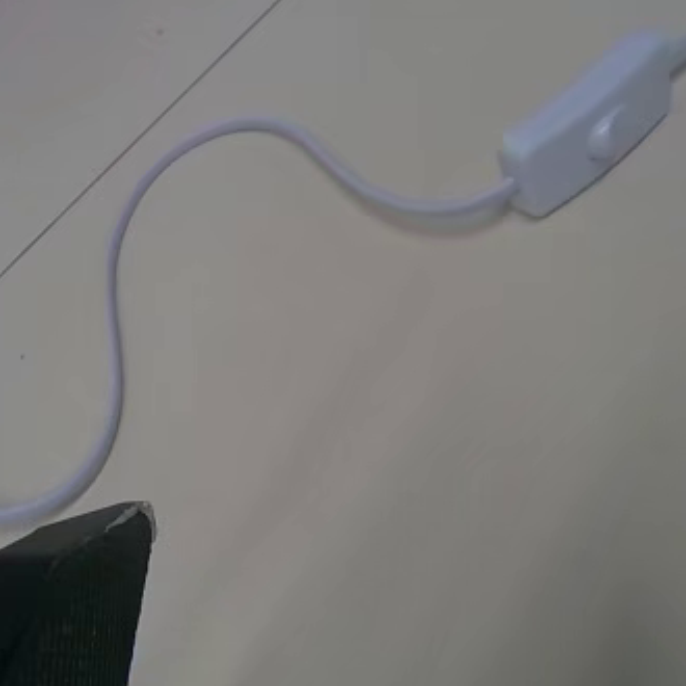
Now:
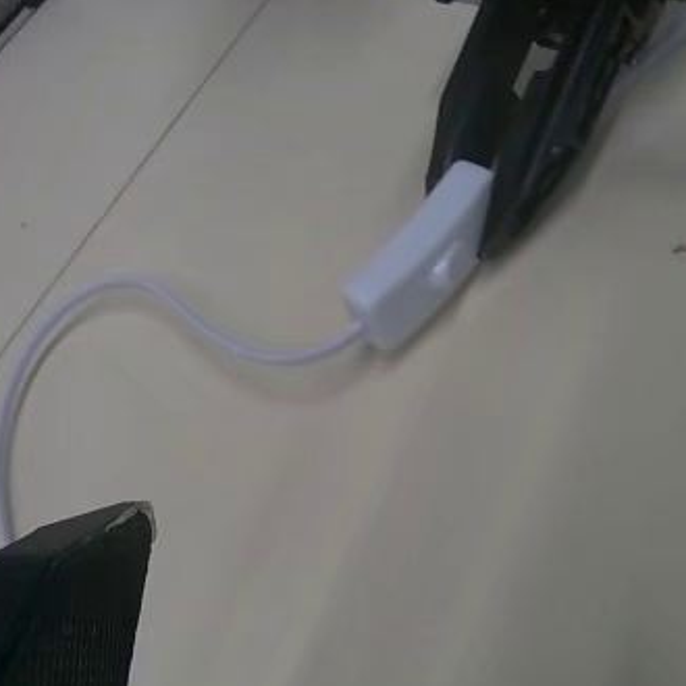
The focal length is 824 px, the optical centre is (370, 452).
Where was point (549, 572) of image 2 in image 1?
[677, 449]
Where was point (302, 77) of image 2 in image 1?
out of view
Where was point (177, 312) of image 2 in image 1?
[311, 145]
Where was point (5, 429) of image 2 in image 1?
[115, 234]
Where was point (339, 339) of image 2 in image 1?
[484, 192]
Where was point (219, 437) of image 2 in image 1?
[341, 271]
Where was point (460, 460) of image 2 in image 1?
[595, 329]
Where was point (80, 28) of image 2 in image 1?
out of view
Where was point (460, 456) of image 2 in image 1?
[596, 325]
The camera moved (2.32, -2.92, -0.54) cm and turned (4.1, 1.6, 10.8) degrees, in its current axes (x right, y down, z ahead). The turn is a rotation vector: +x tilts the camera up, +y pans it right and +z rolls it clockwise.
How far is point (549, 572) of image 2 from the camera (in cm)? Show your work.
Match in image 1: (677, 449)
Lens distortion: small
Corrected for the turn = (677, 449) rotated by (-4.1, -1.6, -10.8) degrees = (651, 453)
Disparity in y = 453 - 572 = -119 px
Pixels from centre = 453 - 452 = 1 px
Depth = (focal length * move down - pixels from centre * move ahead) / disparity = (824 * (-2.92) - 1 * (-0.54)) / (-119) = (-2406.08 - (-0.54)) / (-119) = -2405.54 / (-119) = 20.2 cm
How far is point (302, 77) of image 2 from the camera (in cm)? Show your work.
Match in image 1: out of view, so can't triangulate
Depth by eye ≈ 34.2 cm
